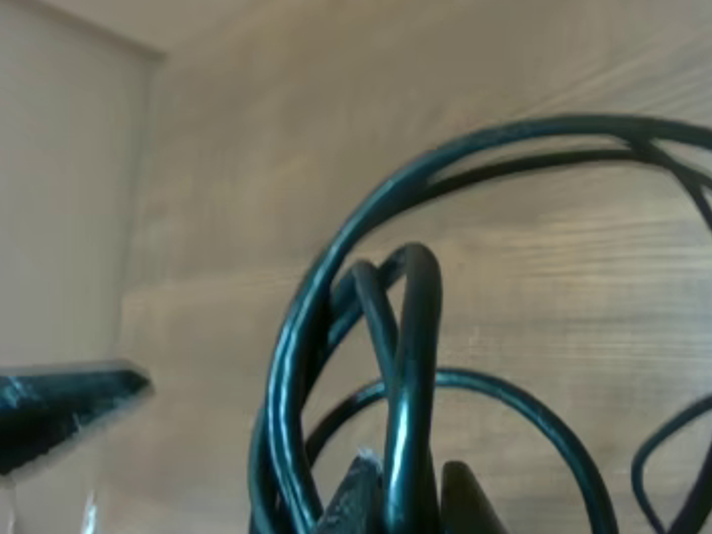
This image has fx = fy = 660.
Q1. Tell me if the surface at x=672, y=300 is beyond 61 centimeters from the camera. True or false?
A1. false

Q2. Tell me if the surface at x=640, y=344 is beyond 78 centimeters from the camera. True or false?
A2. false

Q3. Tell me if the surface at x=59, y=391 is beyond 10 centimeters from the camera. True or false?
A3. true

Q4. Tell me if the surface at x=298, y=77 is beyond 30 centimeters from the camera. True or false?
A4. true

